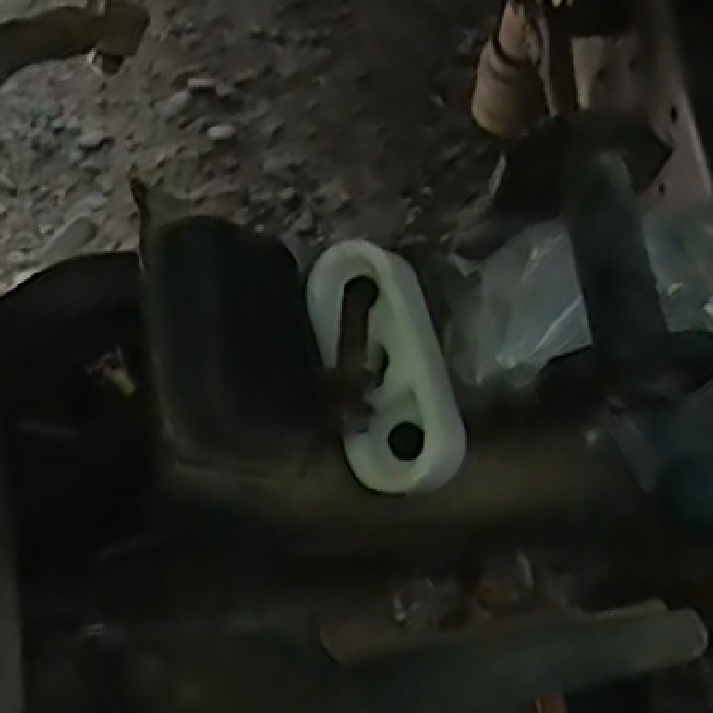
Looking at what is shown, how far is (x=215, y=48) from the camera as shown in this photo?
1442 mm

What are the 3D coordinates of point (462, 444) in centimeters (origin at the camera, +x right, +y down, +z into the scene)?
(2.7, 2.3, 27.0)

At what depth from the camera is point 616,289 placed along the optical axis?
0.658ft

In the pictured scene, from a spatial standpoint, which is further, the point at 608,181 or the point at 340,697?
the point at 340,697

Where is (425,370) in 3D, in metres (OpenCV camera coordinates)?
(0.018, 0.004, 0.269)

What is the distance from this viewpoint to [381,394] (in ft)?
0.885

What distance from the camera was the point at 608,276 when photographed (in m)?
0.202

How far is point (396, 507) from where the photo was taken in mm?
283

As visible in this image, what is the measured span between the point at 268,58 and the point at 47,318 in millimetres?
1179

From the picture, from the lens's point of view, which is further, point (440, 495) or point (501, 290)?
point (440, 495)

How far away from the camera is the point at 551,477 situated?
0.941ft

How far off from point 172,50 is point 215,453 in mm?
1292

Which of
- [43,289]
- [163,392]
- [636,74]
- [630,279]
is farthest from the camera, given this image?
[636,74]

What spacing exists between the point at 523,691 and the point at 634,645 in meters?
0.040

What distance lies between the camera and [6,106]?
1.425 metres

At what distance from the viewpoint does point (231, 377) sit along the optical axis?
0.797 feet

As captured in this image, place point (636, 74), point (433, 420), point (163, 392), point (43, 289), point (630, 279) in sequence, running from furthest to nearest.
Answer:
point (636, 74) → point (43, 289) → point (433, 420) → point (163, 392) → point (630, 279)

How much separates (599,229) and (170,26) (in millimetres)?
1343

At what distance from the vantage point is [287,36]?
4.705ft

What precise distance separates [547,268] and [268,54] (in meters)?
1.273

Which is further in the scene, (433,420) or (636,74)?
(636,74)

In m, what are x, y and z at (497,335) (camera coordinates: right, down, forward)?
(0.034, -0.005, 0.248)

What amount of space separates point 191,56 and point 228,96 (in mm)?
92
